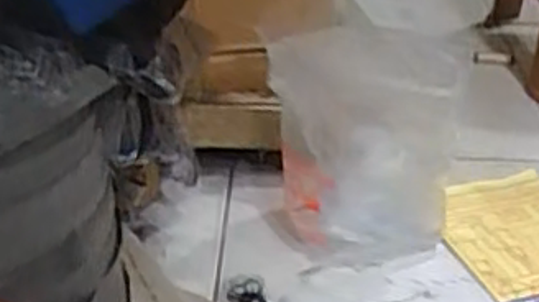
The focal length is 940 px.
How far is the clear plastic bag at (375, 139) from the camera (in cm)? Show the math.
Endpoints: (357, 15), (357, 263)
Real size: about 24.4 cm
Size in pixels = 263 - 15 = 248 px
Depth = focal length * real size / size in pixels = 940 * 24.4 / 248 = 92.5 cm
